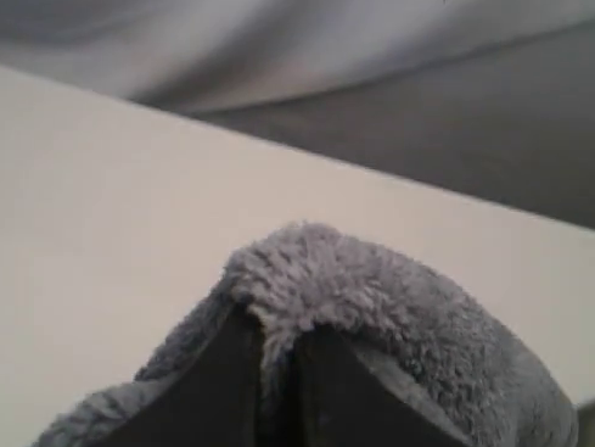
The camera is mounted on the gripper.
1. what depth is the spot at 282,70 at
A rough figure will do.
It's about 95 centimeters away.
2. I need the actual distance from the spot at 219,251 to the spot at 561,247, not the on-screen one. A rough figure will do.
Around 30 centimeters, point to point.
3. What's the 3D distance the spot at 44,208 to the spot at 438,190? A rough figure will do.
I get 40 centimeters.
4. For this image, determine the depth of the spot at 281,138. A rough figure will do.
Approximately 106 centimeters.
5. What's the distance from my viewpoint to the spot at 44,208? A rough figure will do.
It's 61 centimeters away.
